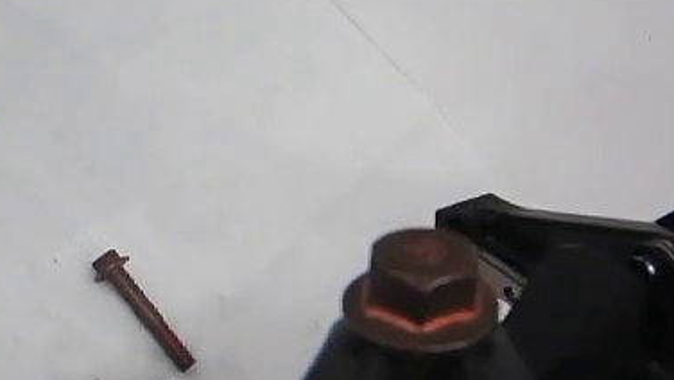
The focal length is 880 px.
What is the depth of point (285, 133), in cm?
63.4
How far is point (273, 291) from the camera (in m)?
0.532
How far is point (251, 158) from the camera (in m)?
0.594
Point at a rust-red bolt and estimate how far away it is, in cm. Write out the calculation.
Pixel: (420, 300)
Edges: (348, 290), (490, 290)
Size in the image = 490 - 348 = 142 px
Real size ≈ 1.8 cm
Depth = focal length * real size / size in the image = 880 * 1.8 / 142 = 11.2 cm
